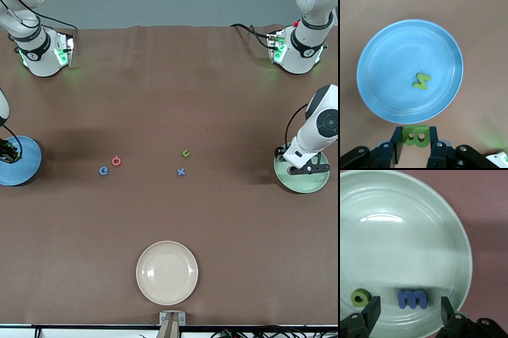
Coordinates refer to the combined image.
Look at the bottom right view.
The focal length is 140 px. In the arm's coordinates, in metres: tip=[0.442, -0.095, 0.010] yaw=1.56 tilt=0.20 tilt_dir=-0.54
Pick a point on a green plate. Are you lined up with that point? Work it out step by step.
Green plate: at (393, 250)
Going straight down, the gripper lands at: (411, 303)
Gap right in the picture ≈ -0.021 m
Gap up in the picture ≈ 0.066 m
Picture right, in the arm's axes = (cos(yaw), sin(yaw)) = (cos(1.56), sin(1.56)) = (0.011, 1.000)
Picture up, in the arm's axes = (-sin(yaw), cos(yaw)) = (-1.000, 0.011)
Move = gap right * picture right + gap up * picture up = -0.021 * (0.011, 1.000) + 0.066 * (-1.000, 0.011) = (-0.066, -0.020) m
Target = tip + move = (0.442, -0.095) + (-0.066, -0.020) = (0.376, -0.115) m
Length of the move = sqrt((-0.066)^2 + (-0.020)^2) = 0.069 m
Lined up (within 0.02 m)? 0.069 >= 0.02, so no
